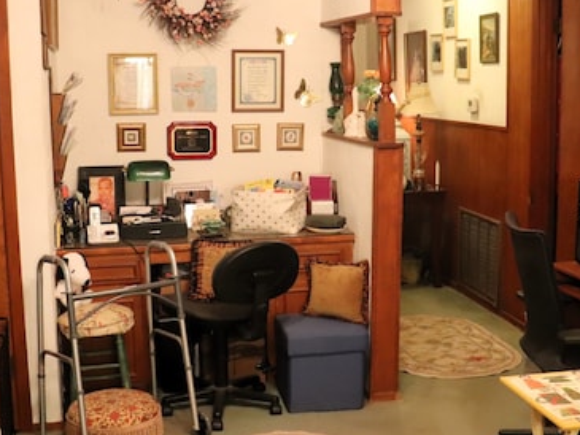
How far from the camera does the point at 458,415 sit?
13.4 feet

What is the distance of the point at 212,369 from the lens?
13.8 feet

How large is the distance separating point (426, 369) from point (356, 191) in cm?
109

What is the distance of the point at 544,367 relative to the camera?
341 cm

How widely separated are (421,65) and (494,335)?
99.5 inches

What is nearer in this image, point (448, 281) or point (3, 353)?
point (3, 353)

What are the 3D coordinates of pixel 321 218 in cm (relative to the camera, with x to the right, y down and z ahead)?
(17, 0, 446)

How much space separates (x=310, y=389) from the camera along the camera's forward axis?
411cm

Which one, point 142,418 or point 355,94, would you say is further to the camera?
point 355,94

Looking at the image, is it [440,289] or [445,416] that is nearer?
[445,416]

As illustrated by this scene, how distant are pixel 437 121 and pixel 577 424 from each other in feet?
14.5

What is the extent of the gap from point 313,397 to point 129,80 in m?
1.97

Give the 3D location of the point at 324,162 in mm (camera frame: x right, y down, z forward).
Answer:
(201, -315, 4887)

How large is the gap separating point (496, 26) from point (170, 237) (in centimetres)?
268

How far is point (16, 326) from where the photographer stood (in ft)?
12.8

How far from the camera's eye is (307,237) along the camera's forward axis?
4379 millimetres

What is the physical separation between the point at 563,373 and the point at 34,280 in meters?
2.34

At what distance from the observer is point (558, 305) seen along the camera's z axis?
332 cm

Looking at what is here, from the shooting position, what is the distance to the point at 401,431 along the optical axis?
3918 millimetres

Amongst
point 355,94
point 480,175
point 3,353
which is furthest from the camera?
point 480,175

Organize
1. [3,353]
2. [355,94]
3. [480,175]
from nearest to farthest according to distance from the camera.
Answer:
[3,353], [355,94], [480,175]

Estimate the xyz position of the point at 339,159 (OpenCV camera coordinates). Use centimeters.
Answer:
(27, -32, 463)

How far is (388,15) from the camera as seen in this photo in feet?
12.8
